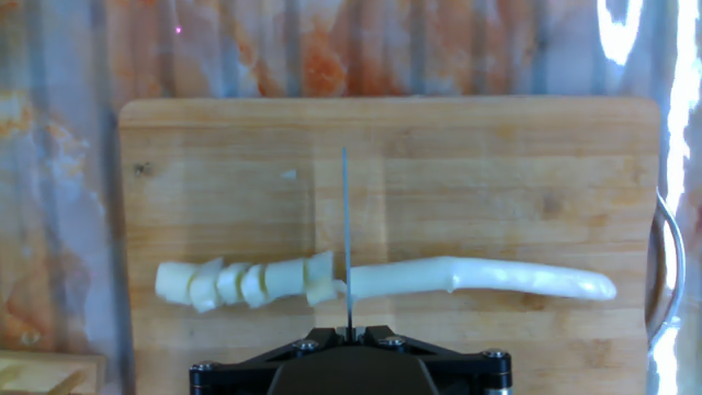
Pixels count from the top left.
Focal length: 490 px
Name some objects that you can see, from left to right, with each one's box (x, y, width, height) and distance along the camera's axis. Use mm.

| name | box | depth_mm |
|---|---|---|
| light wooden object | [0, 351, 106, 44] | 320 |
| wooden cutting board | [120, 98, 539, 297] | 317 |
| white vegetable slice | [155, 262, 45, 43] | 295 |
| white vegetable slice | [190, 258, 34, 55] | 294 |
| white vegetable slice | [216, 263, 34, 42] | 296 |
| white vegetable slice | [241, 264, 30, 44] | 295 |
| white vegetable slice | [264, 259, 42, 42] | 296 |
| white vegetable slice | [305, 251, 28, 34] | 301 |
| peeled white vegetable | [305, 251, 38, 55] | 302 |
| white vegetable slice | [306, 280, 40, 26] | 303 |
| white vegetable slice | [351, 257, 265, 44] | 306 |
| metal ring handle | [649, 191, 37, 159] | 343 |

